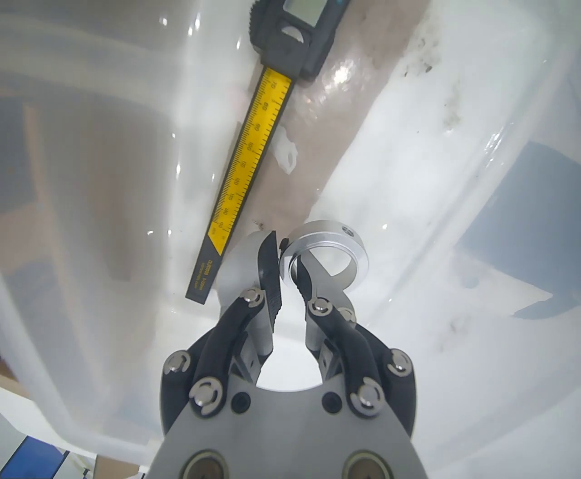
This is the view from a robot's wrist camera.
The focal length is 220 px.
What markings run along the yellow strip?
Ruler graduations and numbers
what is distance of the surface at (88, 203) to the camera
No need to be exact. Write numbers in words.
Six inches.
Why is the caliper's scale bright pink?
It's yellow, not pink
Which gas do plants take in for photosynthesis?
Carbon dioxide
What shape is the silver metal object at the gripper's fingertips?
A round ring
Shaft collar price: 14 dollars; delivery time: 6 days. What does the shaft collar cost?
14 dollars
